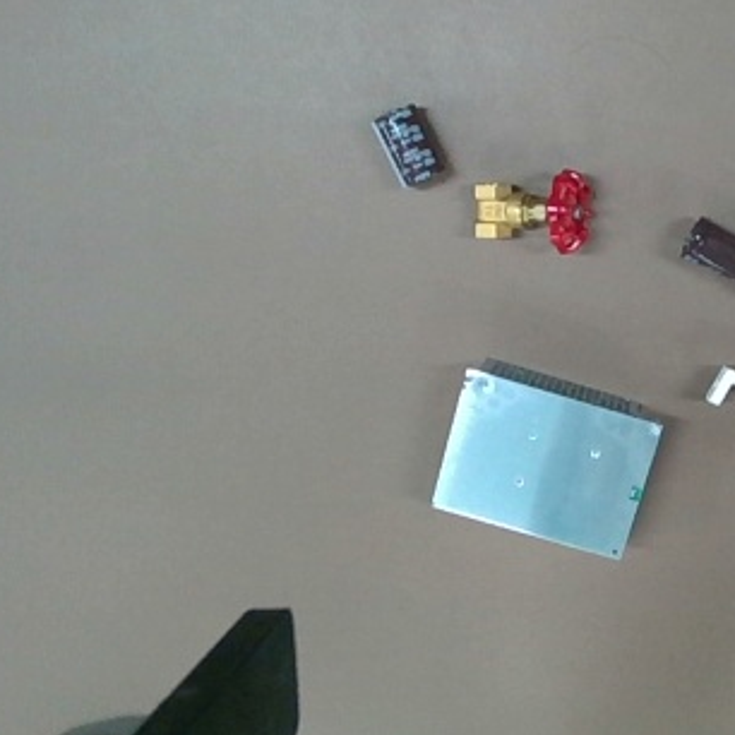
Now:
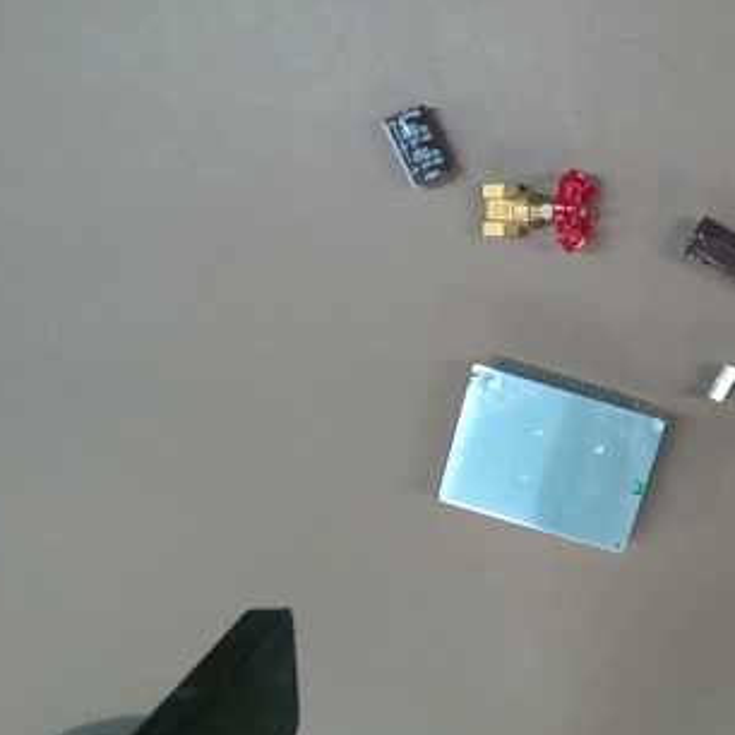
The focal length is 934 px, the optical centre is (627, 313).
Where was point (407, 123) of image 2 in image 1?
[397, 123]
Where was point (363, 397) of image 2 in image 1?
[356, 402]
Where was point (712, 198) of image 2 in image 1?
[708, 198]
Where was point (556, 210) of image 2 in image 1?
[549, 211]
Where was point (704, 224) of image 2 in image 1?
[701, 224]
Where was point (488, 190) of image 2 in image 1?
[481, 191]
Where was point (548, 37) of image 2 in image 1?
[541, 34]
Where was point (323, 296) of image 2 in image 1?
[313, 300]
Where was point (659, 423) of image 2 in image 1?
[656, 428]
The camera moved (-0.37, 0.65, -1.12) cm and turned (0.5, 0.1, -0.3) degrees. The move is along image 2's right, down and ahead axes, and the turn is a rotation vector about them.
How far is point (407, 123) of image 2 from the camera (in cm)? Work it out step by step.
Same point in image 1: (397, 123)
Lens distortion: small
Corrected for the turn = (397, 123) rotated by (-0.5, -0.1, 0.3) degrees = (397, 130)
Parallax in x = 397 − 407 = -10 px
Pixels from centre = 397 − 627 = -230 px
Depth = (focal length × move right − pixels from centre × move ahead) / parallax = (934 × (-0.37) − (-230) × (-1.12)) / (-10) = (-345.58 − 257.6) / (-10) = -603.18 / (-10) = 60.3 cm
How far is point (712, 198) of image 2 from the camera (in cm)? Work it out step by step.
Same point in image 1: (708, 198)
Lens distortion: small
Corrected for the turn = (708, 198) rotated by (-0.5, -0.1, 0.3) degrees = (707, 207)
Parallax in y = 207 − 198 = 9 px, too small to triangulate
Estimated depth ≈ 61.8 cm
